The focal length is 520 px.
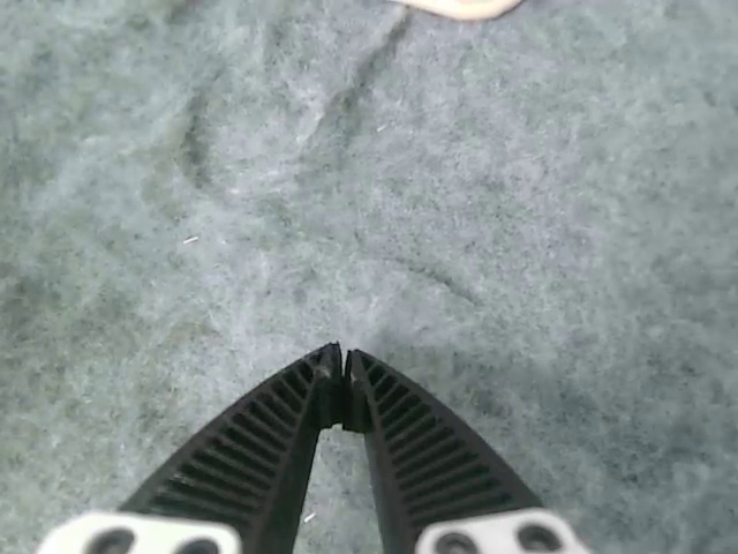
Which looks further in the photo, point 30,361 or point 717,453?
point 30,361

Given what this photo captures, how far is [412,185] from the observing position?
145 mm

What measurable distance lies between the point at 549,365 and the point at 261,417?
72 millimetres

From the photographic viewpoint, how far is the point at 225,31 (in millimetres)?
162

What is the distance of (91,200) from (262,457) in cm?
10.6

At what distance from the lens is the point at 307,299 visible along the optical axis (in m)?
0.14

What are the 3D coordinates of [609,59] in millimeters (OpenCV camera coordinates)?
(67, -58, 143)

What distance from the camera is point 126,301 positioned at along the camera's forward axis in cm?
15.0

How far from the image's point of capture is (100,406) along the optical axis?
0.476ft

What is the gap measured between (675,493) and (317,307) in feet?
0.32

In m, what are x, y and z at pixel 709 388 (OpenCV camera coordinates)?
(0.082, 0.028, 0.125)

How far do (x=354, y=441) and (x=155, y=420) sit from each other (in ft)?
0.18

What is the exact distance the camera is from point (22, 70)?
0.561 feet

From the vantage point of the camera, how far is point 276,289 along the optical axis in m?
0.14

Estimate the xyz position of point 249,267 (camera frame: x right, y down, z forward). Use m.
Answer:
(-0.032, -0.001, 0.147)

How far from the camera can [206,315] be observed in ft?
0.48

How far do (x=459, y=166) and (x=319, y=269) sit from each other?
0.05m

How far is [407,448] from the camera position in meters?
0.09

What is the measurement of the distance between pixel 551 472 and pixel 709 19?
0.13 meters

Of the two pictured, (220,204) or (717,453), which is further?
(220,204)
